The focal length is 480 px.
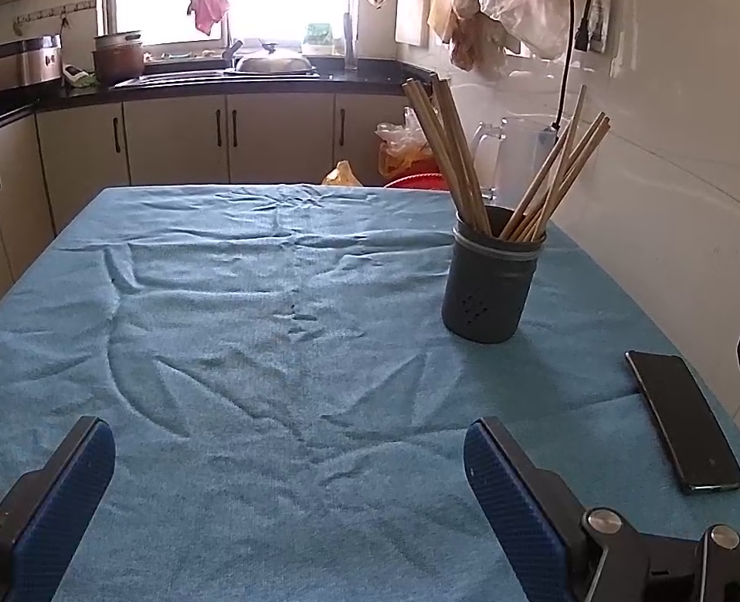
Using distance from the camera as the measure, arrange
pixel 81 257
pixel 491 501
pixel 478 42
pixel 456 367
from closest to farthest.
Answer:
pixel 491 501 → pixel 456 367 → pixel 81 257 → pixel 478 42

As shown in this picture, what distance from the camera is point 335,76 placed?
1.556 meters

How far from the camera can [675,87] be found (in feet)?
1.703

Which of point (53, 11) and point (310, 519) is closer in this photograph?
point (310, 519)

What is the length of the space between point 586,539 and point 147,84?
1738 mm

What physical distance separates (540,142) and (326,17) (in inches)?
67.28

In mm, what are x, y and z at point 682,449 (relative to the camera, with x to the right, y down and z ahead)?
(251, 115, 302)

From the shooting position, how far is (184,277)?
1.495ft

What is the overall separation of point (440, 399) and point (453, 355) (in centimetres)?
5.6

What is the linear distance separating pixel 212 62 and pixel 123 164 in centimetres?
66.9

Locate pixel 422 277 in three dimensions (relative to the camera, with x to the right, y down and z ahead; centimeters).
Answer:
(5.6, -2.5, 50.6)

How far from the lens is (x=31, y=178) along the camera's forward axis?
1.332 m

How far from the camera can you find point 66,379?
0.306 meters

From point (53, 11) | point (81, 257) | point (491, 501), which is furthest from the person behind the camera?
point (53, 11)

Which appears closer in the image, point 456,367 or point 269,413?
point 269,413

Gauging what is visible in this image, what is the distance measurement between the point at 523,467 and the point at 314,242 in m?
0.479

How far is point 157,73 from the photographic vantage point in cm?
177.1

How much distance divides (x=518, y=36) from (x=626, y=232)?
399 millimetres

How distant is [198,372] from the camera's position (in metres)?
0.340

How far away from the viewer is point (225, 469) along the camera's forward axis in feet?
0.882

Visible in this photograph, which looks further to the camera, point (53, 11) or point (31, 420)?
point (53, 11)

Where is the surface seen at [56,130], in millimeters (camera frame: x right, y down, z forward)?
(-1108, -621, 1351)

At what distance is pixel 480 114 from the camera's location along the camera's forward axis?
3.886 feet
